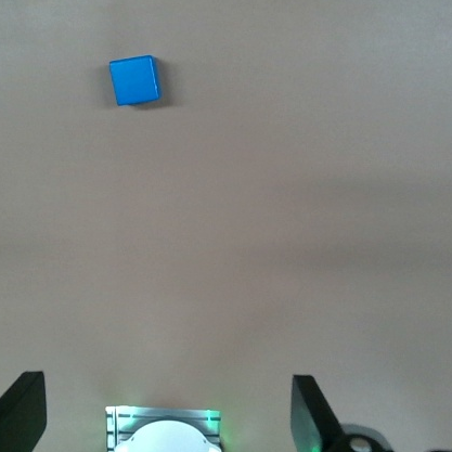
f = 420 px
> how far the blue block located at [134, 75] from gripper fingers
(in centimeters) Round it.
About 40 cm straight-line.
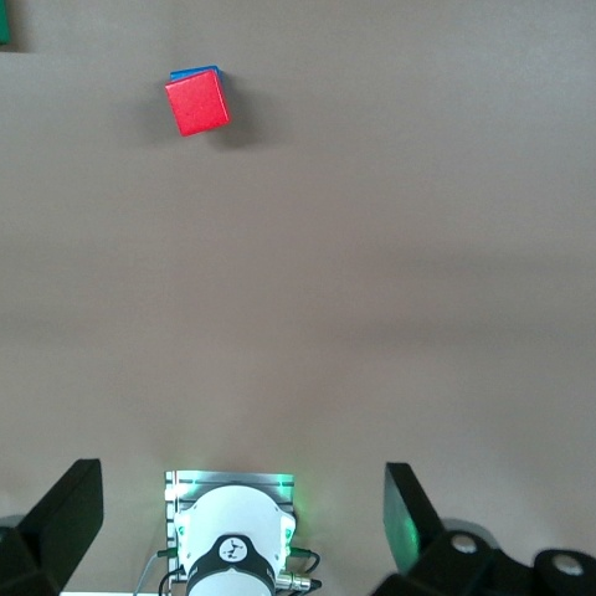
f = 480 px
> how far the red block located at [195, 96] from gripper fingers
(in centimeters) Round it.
About 39 cm straight-line.
